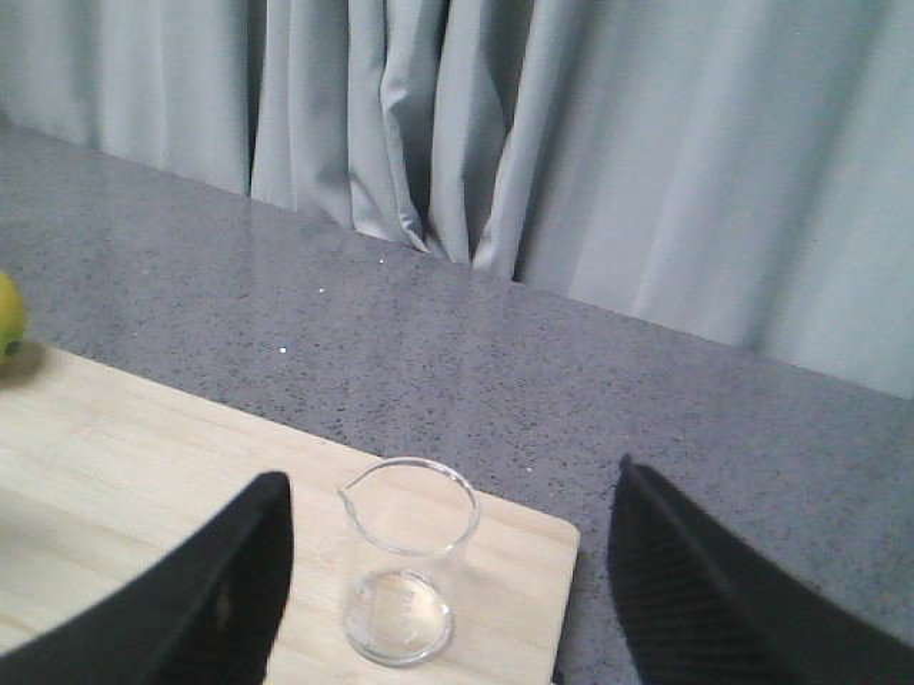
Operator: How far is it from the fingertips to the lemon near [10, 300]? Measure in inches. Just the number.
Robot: 12.9
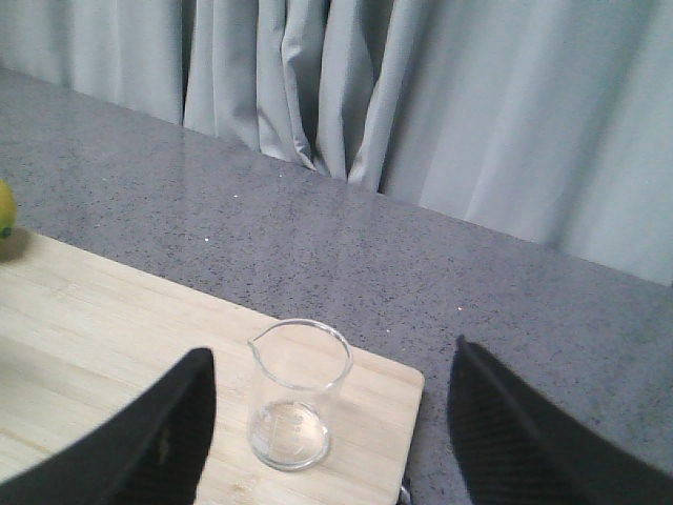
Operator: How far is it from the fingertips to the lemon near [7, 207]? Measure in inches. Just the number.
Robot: 12.8
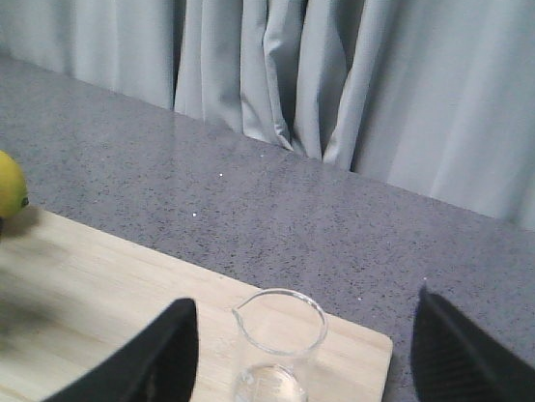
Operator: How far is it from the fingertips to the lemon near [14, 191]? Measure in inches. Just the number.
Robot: 12.7
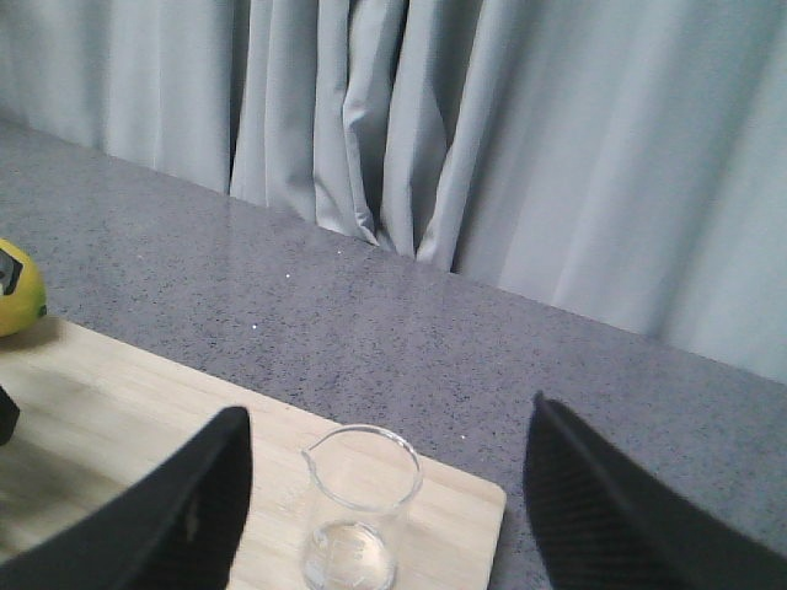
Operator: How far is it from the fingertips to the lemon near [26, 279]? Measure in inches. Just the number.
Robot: 12.7
